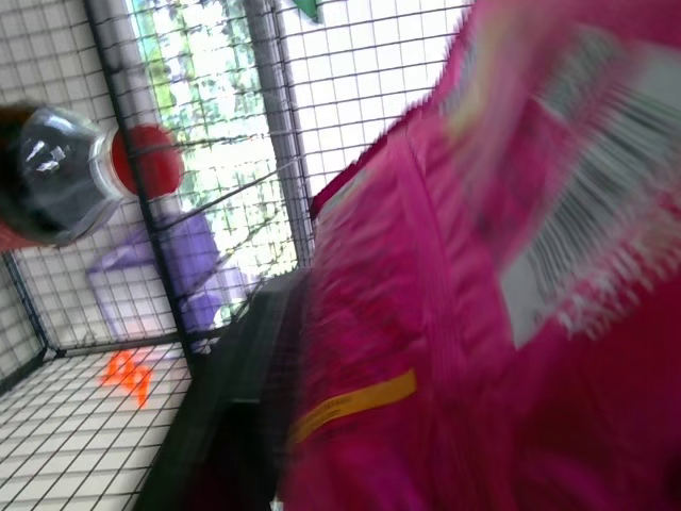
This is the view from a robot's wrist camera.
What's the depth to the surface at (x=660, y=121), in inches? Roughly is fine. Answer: approx. 3 inches
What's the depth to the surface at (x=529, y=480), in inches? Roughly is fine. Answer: approx. 2 inches
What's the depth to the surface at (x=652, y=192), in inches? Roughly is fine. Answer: approx. 3 inches
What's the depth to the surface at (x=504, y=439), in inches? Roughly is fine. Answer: approx. 2 inches
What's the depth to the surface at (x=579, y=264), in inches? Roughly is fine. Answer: approx. 3 inches
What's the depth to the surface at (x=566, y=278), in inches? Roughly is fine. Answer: approx. 3 inches
